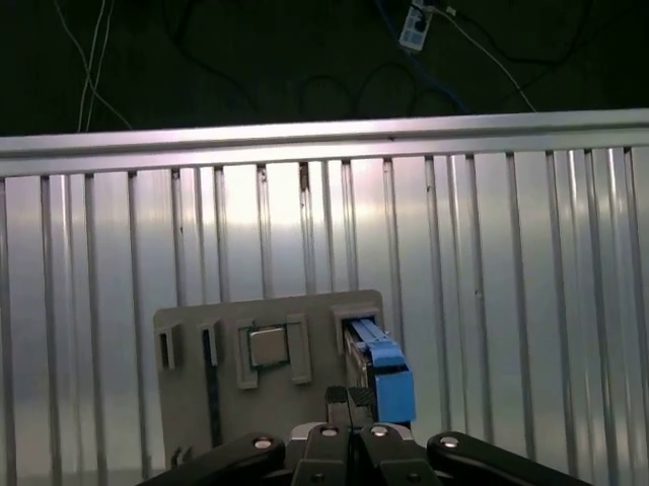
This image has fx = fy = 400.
Taking depth into account, the spot at pixel x=345, y=412 and the spot at pixel x=20, y=217 are 37.2 cm apart.
The distance from the spot at pixel x=556, y=152 to the spot at pixel x=285, y=82 is 97.0 cm.
The photo places the spot at pixel x=285, y=82 at a depth of 120.1 cm.
Along the camera's viewing axis, the spot at pixel x=315, y=182 is 37.8 cm out.
Comparing how far the spot at pixel x=556, y=152 and the spot at pixel x=450, y=106 are from the camera, the nearer is the spot at pixel x=556, y=152.
Looking through the camera, the spot at pixel x=345, y=412 is about 14.5 cm away.
